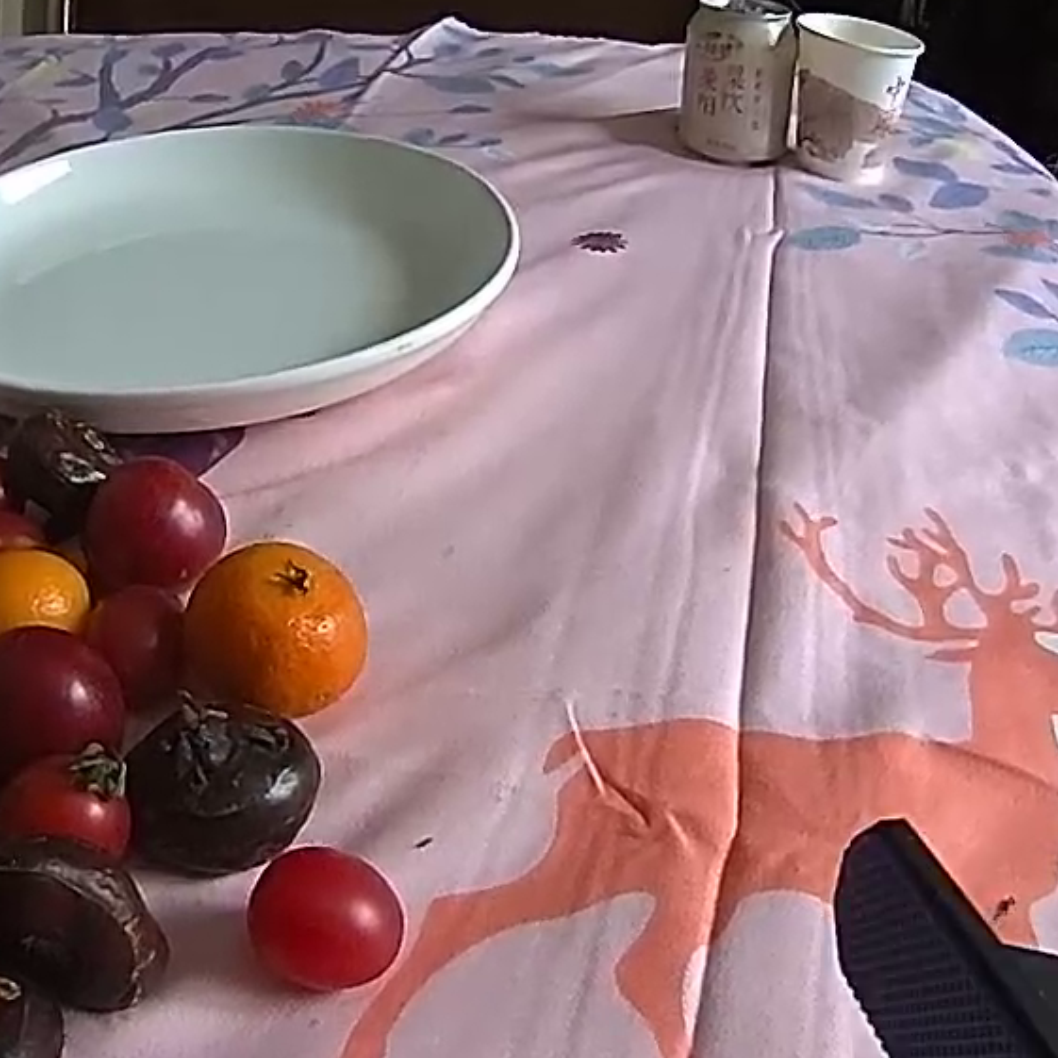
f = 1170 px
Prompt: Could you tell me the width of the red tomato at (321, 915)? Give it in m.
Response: About 0.031 meters.

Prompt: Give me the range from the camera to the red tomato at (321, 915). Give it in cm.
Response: About 21.8 centimeters.

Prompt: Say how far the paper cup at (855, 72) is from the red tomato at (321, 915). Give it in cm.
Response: About 53.9 centimeters.

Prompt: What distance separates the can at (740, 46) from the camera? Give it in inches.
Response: About 22.9 inches.

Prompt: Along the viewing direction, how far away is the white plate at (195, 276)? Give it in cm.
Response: About 48.9 centimeters.

